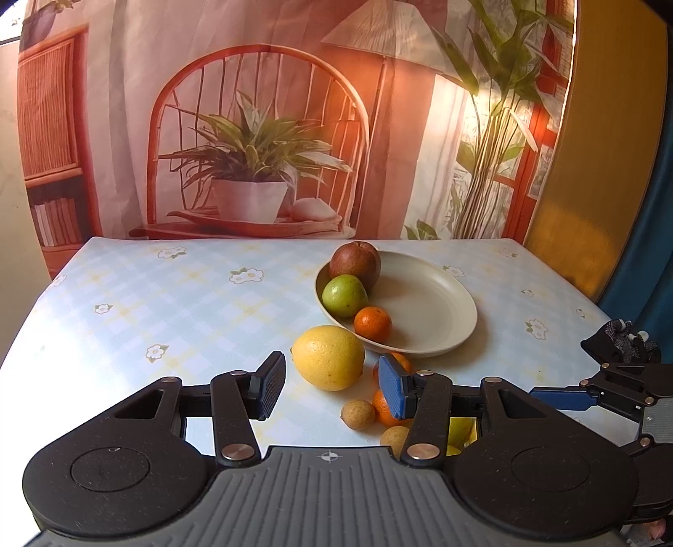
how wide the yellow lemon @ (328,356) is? Probably around 2.3 inches.
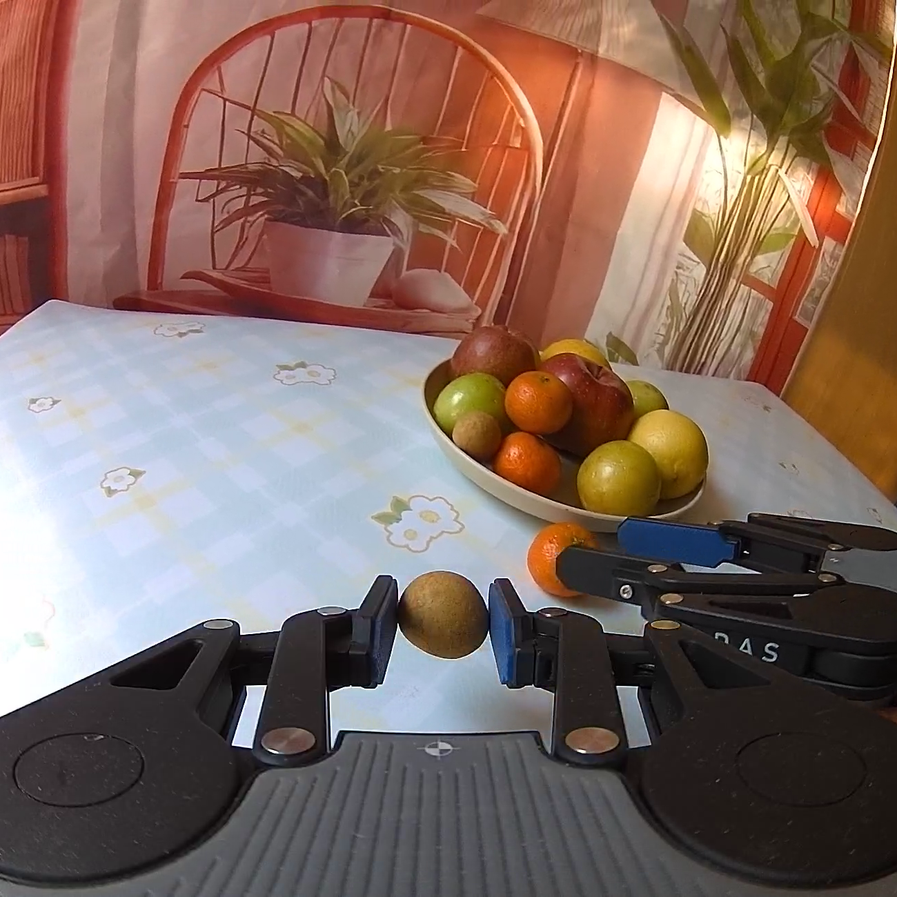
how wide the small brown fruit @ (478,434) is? Probably around 1.0 inches.
